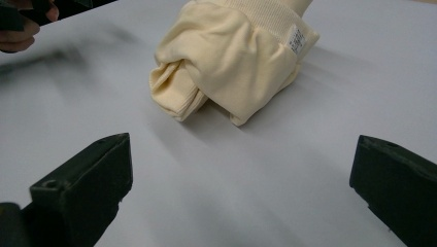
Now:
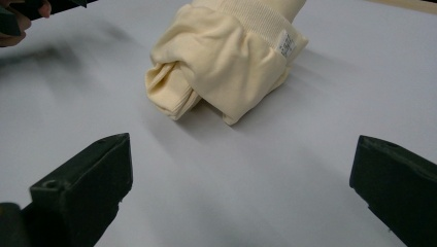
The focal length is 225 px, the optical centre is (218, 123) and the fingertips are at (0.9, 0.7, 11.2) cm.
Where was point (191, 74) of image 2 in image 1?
[196, 73]
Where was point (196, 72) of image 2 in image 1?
[202, 70]
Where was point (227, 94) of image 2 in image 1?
[234, 93]
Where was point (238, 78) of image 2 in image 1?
[245, 76]
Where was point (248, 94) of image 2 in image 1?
[257, 92]
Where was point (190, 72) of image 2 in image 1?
[195, 71]
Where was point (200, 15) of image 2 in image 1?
[205, 11]
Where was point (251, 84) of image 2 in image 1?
[260, 83]
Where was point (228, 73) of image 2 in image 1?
[235, 71]
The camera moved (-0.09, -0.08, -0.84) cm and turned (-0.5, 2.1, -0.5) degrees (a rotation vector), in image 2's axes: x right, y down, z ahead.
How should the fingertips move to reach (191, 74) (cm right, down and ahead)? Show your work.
In image 1: (196, 73)
Lens distortion: small
Without the rotation = (196, 73) rotated by (0.5, -2.1, 0.5) degrees = (188, 70)
Shift in y = 70 − 74 = -4 px, too small to triangulate
Depth by eye ≈ 16.3 cm
Right of the camera = (x − centre x) × depth / focal length = (191 − 218) × 16.3 / 225 = -2.0 cm
Down from the camera = (y − centre y) × depth / focal length = (74 − 123) × 16.3 / 225 = -3.5 cm
Offset = (right, down, depth) − fingertips = (-2.0, -3.5, 16.3) − (0.9, 0.7, 11.2) = (-2.9, -4.2, 5.1) cm
Is that point where the fingertips would close? no
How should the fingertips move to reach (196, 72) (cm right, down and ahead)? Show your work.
In image 1: (202, 70)
Lens distortion: small
Without the rotation = (202, 70) rotated by (0.5, -2.1, 0.5) degrees = (194, 68)
Shift in y = 68 − 72 = -4 px, too small to triangulate
Depth by eye ≈ 16.1 cm
Right of the camera = (x − centre x) × depth / focal length = (196 − 218) × 16.1 / 225 = -1.6 cm
Down from the camera = (y − centre y) × depth / focal length = (72 − 123) × 16.1 / 225 = -3.6 cm
Offset = (right, down, depth) − fingertips = (-1.6, -3.6, 16.1) − (0.9, 0.7, 11.2) = (-2.5, -4.3, 4.9) cm
Is that point where the fingertips would close? no
